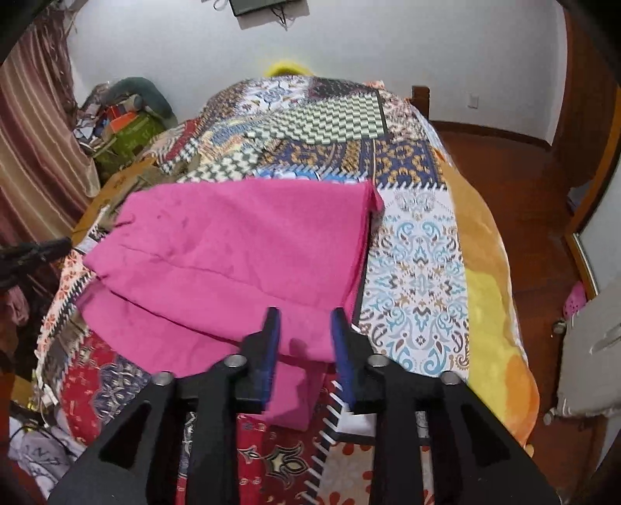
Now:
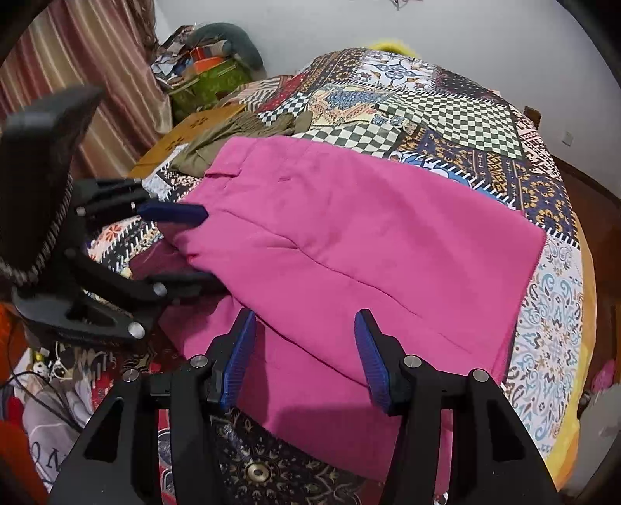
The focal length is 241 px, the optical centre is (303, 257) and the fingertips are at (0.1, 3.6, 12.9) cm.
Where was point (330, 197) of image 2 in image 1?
[185, 221]
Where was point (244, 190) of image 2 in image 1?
[134, 230]
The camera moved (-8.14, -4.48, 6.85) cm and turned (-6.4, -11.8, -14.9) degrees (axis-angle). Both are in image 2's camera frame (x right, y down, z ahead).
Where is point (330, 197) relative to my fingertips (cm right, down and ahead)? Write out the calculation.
Same point in image 1: (185, 221)
Lens distortion: too large to triangulate
Depth by eye ~ 18.0 cm
Right of the camera = (x - centre x) * depth / focal length = (330 - 303) * 18.0 / 241 = 2.0 cm
Down from the camera = (y - centre y) * depth / focal length = (197 - 257) * 18.0 / 241 = -4.5 cm
From the fingertips = (right, down, depth) - fingertips = (2.0, -4.5, 18.0) - (0.1, 3.6, 12.9) = (1.9, -8.1, 5.1) cm
Would the fingertips close on that exact spot? no
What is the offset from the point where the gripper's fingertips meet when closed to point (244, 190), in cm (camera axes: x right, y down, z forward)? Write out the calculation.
Same point in image 1: (134, 230)
Lens distortion: too large to triangulate
Depth by eye ~ 20.1 cm
Right of the camera ~ -5.2 cm
Down from the camera ~ -5.9 cm
From the fingertips = (right, down, depth) - fingertips = (-5.2, -5.9, 20.1) - (0.1, 3.6, 12.9) = (-5.3, -9.5, 7.2) cm
Would the fingertips close on that exact spot? no
